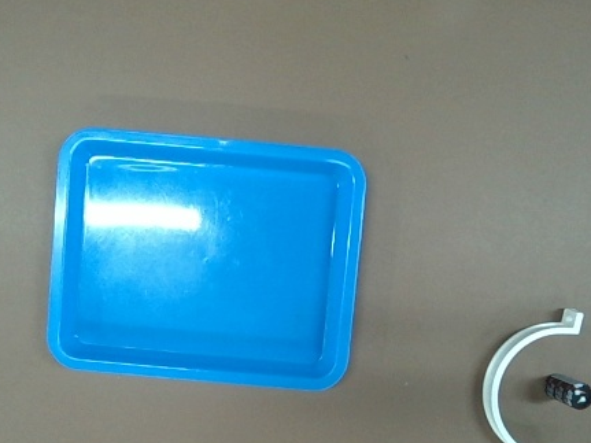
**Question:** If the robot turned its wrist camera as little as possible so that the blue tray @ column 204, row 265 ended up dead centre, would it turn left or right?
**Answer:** Left.

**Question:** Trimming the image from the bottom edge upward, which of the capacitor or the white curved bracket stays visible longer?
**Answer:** The white curved bracket.

